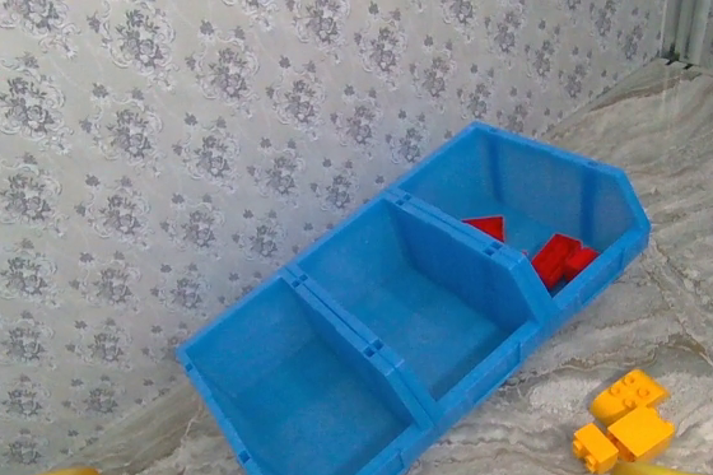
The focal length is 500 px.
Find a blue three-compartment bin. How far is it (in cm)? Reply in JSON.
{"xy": [422, 311], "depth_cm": 60.4}
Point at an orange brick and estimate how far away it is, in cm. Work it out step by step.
Pixel: (595, 448)
Edge pixels: (583, 459), (606, 438)
Apparent span = sqrt((606 - 583)^2 + (459 - 438)^2) = 31 px
Real span ≈ 2.6 cm
Distance from the camera = focal length * real span / apparent span = 500 * 2.6 / 31 = 41.9 cm
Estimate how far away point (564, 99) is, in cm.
75.2
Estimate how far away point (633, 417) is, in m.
0.42
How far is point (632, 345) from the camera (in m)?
0.49
